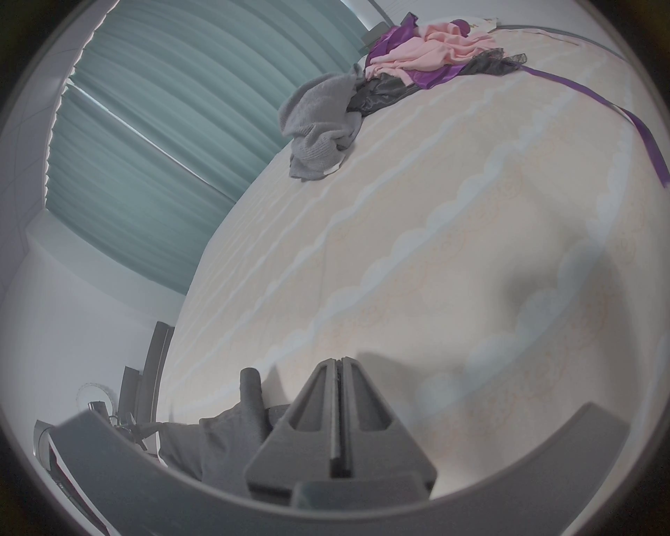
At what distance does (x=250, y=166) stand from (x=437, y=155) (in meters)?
1.556

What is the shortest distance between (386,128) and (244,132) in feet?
4.648

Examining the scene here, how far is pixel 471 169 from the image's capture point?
9.9cm

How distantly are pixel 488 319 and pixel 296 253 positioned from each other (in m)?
0.175

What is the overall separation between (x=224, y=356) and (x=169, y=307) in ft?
8.311

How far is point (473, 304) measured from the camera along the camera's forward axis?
0.235 ft

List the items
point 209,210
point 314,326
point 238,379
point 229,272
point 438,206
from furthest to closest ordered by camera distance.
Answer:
point 209,210
point 229,272
point 238,379
point 314,326
point 438,206

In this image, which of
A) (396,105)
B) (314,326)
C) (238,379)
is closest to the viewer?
(314,326)

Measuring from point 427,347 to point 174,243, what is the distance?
2342 mm

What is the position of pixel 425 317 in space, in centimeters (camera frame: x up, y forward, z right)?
(-2.5, 8.5, 4.6)

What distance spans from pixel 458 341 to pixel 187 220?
82.20 inches

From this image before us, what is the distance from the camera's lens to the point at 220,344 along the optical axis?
0.233 m

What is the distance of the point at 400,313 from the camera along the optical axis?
3.71 inches

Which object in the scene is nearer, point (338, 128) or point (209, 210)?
point (338, 128)

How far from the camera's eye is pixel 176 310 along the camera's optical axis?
1.829m

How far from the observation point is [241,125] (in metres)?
1.032

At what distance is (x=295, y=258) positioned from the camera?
192 mm

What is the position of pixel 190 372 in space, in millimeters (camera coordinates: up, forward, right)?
(-229, 296, -319)

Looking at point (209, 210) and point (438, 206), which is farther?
point (209, 210)

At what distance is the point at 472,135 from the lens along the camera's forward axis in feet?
0.356

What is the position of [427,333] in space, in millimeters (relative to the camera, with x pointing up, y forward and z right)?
(-32, 80, 46)

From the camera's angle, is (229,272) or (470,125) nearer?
(470,125)

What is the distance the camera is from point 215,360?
224 mm
